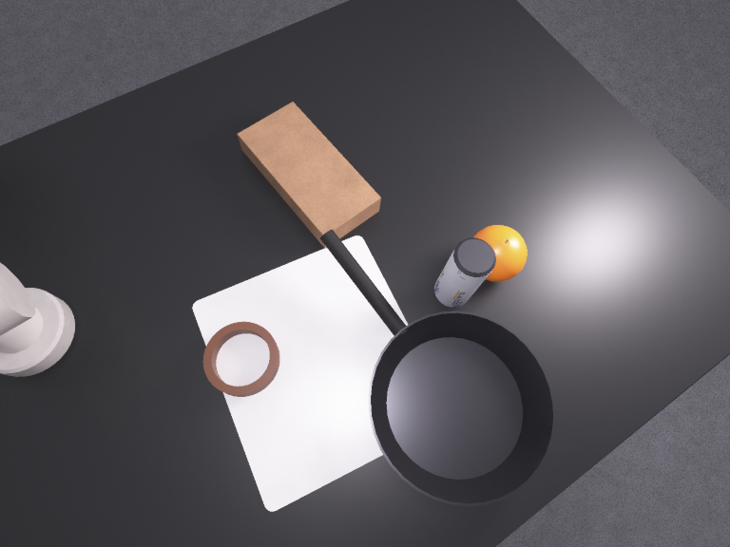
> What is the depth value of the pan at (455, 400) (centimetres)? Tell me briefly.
About 62.8 cm from the camera.
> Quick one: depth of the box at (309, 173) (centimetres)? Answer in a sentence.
The depth is 70.1 cm.
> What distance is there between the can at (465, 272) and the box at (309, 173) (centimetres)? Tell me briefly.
Best guess: 29.1 cm.
